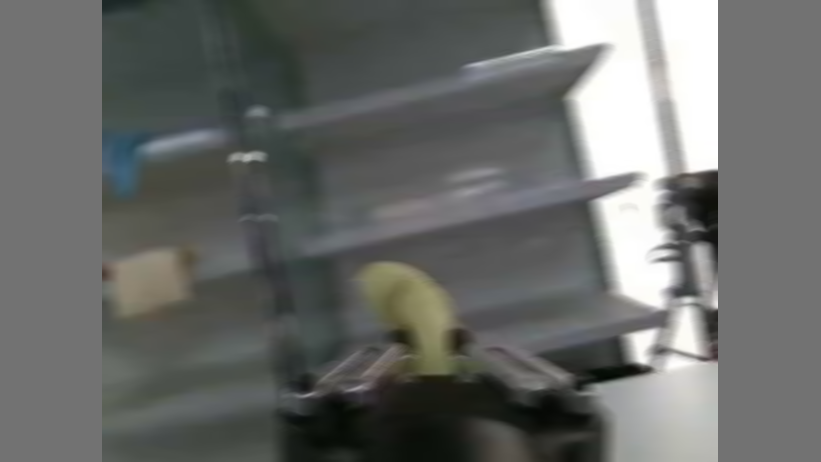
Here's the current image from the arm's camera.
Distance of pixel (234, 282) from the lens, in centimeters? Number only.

142.3

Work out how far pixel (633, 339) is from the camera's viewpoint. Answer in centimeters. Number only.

137.5

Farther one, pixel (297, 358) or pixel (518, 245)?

pixel (518, 245)

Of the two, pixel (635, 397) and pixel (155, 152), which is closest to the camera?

pixel (635, 397)

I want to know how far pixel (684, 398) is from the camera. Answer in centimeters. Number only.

53.3

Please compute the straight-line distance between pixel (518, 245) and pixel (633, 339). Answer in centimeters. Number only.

48.8

